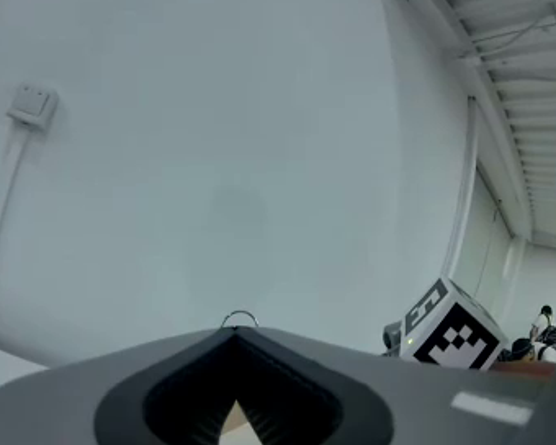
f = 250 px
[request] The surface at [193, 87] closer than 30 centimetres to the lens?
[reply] Nope
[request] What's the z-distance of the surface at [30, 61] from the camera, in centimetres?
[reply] 30.7 centimetres
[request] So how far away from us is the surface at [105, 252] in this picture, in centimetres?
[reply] 47.1 centimetres
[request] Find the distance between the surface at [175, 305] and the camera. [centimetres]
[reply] 57.6 centimetres
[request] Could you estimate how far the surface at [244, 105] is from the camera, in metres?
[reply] 0.597 metres
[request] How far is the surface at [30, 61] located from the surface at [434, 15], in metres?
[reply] 1.687 metres
